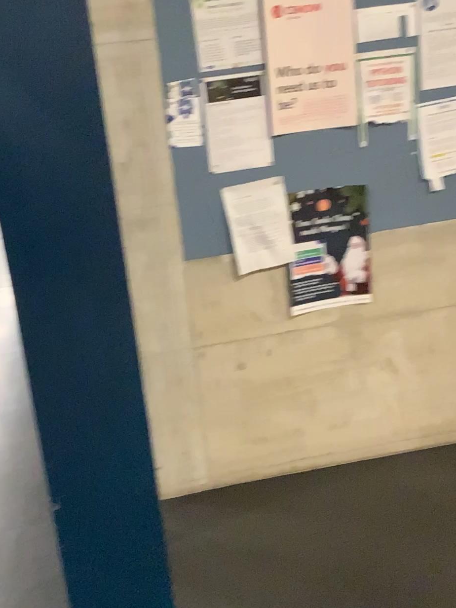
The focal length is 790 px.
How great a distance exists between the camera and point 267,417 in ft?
9.25

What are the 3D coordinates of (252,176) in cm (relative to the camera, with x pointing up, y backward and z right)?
(41, -256, 8)

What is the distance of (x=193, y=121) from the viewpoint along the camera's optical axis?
98.0 inches

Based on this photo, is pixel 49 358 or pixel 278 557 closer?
pixel 49 358

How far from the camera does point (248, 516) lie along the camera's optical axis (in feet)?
8.62

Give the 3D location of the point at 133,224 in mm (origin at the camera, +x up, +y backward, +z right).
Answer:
(252, -2505, -298)

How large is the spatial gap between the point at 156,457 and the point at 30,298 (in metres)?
1.81

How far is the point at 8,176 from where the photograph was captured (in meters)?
1.03

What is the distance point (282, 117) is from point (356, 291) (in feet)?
2.14

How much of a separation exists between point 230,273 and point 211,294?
97mm

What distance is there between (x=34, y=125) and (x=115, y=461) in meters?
0.50

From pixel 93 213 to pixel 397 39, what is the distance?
1786mm

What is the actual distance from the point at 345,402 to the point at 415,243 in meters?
0.62

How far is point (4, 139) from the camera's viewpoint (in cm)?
102

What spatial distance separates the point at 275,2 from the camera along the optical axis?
7.96 feet

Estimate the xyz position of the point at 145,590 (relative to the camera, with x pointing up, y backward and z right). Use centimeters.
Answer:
(-45, -124, -13)

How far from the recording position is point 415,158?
265cm

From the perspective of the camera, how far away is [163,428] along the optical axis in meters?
2.74

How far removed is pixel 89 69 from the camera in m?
1.03
